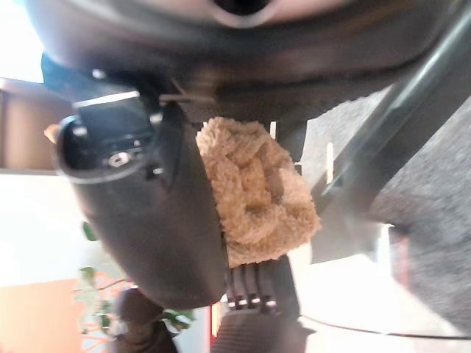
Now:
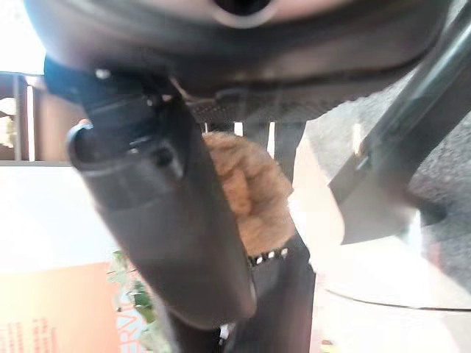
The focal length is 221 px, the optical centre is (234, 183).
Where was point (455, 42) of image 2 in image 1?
[410, 81]
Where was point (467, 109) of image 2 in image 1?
[421, 143]
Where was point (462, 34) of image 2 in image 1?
[417, 75]
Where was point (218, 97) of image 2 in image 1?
on the gripper
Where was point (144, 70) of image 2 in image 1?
on the gripper
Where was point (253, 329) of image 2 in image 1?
out of view
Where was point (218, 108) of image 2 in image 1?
on the gripper
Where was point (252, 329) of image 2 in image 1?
out of view
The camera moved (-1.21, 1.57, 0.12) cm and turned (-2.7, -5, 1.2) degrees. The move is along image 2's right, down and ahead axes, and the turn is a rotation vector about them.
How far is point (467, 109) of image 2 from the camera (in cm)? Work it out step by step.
Match in image 1: (421, 143)
Lens distortion: small
Corrected for the turn = (421, 143) rotated by (2.7, 5, -1.2) degrees = (458, 124)
Disparity in y = 124 - 109 = 15 px
Pixels from centre = 124 - 183 = -59 px
Depth = (focal length * move down - pixels from centre * move ahead) / disparity = (221 * 1.57 - (-59) * 0.12) / 15 = (346.97 - (-7.08)) / 15 = 354.05 / 15 = 23.6 cm
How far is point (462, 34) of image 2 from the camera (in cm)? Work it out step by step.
Match in image 1: (417, 75)
Lens distortion: too large to triangulate
Estimated depth ~ 20.6 cm
